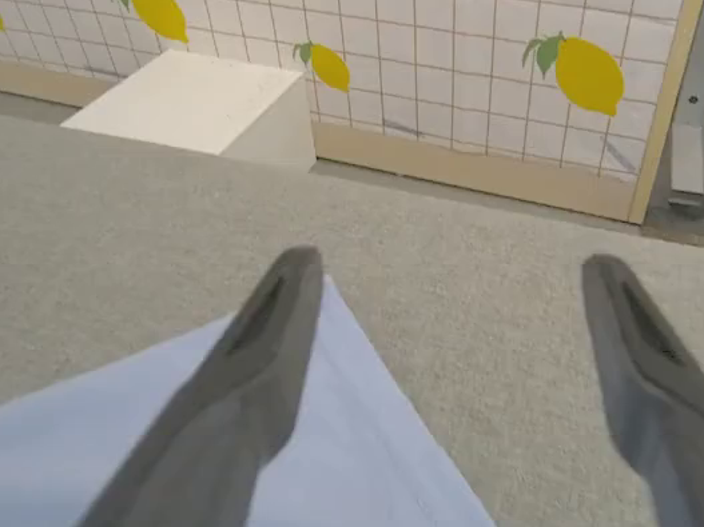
How much distance lies between point (119, 311) and point (552, 35), point to point?
1) 31.9 cm 2) 53.4 cm
Answer: 2
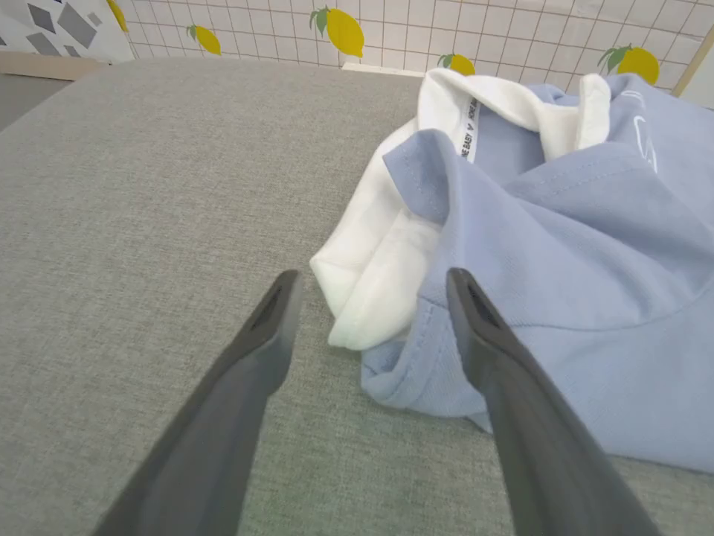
How much distance lies between point (82, 59) and point (451, 108), point to point?
1) 61.1 cm 2) 108.2 cm 3) 191.4 cm
Answer: 2
